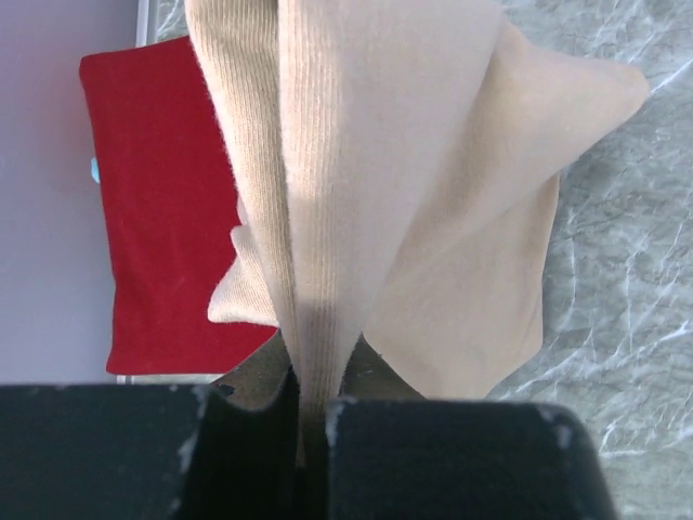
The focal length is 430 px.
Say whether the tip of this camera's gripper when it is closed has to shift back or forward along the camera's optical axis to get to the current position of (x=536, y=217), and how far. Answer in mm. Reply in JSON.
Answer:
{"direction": "forward", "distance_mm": 116}

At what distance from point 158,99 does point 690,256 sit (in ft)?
1.163

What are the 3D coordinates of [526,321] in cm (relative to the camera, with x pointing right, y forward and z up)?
(12.1, 28.2, -3.9)

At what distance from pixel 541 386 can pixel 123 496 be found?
325mm

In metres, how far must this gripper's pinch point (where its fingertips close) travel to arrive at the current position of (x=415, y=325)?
0.058

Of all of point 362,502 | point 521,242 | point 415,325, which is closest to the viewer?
point 362,502

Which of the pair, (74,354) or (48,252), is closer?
(48,252)

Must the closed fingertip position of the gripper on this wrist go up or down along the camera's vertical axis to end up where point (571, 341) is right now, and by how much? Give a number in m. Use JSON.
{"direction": "down", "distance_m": 0.037}

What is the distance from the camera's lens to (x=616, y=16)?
10.07 inches

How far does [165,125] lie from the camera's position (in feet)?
0.896

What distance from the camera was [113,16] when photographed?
1.165 feet

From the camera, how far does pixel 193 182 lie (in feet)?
0.896

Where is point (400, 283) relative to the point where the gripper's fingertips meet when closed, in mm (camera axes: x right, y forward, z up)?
(28, 25, 9)

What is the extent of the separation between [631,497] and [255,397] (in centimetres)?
34.9

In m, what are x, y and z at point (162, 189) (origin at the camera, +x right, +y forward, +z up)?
(-0.120, 0.279, 0.049)

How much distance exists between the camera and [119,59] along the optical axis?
0.916ft

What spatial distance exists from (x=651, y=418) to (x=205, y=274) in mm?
318

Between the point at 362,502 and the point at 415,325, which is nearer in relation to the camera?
the point at 362,502

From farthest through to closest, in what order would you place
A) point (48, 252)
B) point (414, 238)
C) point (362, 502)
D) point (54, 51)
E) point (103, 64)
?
1. point (48, 252)
2. point (54, 51)
3. point (103, 64)
4. point (414, 238)
5. point (362, 502)

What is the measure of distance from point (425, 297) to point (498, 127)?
7.8cm

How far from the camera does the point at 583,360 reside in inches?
11.53

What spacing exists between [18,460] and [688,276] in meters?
0.340

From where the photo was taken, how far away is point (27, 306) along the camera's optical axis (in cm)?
33.6

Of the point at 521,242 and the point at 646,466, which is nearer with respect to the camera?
the point at 521,242

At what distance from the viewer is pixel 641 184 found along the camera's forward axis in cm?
26.7

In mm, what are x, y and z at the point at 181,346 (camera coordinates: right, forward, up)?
(-108, 280, -55)

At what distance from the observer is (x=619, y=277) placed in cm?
27.8
